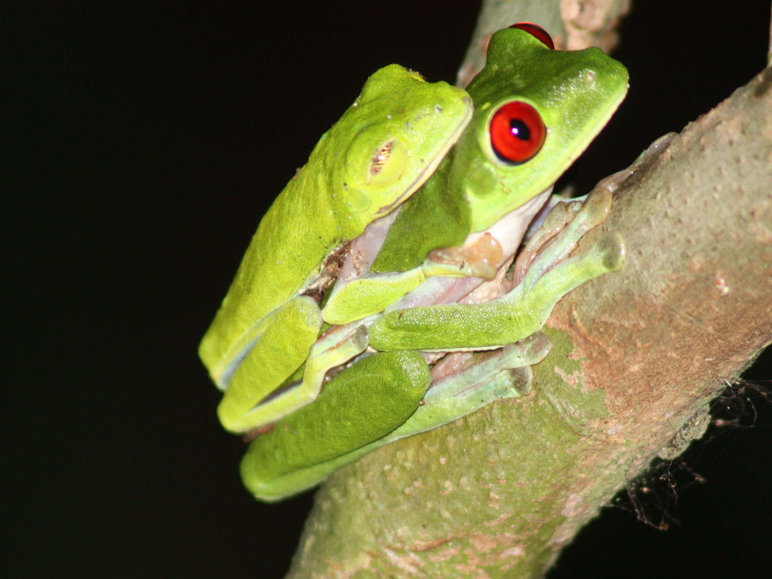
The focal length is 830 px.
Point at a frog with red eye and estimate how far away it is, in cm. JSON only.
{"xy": [459, 264], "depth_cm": 9.4}
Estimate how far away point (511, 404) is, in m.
0.08
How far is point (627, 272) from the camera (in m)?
0.07
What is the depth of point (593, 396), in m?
0.07
